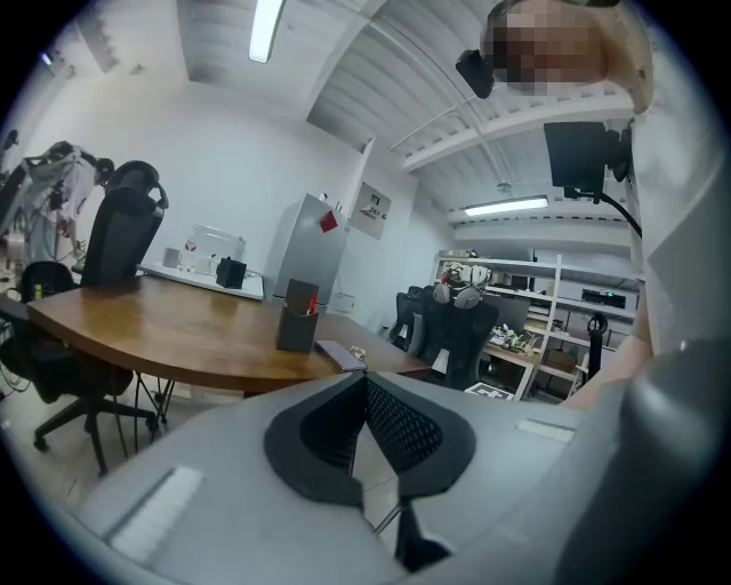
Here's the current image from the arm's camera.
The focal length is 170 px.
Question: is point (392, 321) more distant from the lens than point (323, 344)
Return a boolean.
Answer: true

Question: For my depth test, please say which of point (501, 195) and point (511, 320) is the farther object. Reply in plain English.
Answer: That would be point (501, 195).

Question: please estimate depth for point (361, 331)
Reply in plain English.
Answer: 0.75 metres from the camera.

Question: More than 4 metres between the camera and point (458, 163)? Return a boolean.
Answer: false

